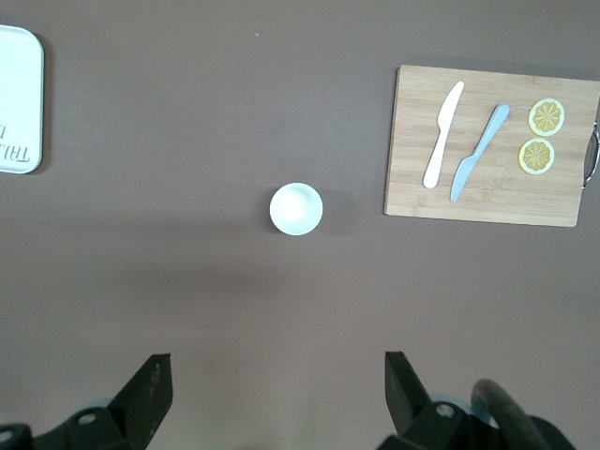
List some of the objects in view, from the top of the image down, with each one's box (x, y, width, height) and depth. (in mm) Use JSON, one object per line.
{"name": "white tray", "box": [0, 25, 43, 148], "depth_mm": 559}
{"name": "wooden cutting board", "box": [384, 66, 216, 161], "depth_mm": 604}
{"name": "white knife", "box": [423, 82, 41, 106], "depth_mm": 583}
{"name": "lemon slice", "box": [529, 98, 36, 38], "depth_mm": 589}
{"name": "white knife", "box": [450, 103, 60, 99], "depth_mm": 582}
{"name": "lemon slice", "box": [518, 138, 37, 36], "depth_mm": 597}
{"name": "white cup", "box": [270, 183, 52, 52], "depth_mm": 539}

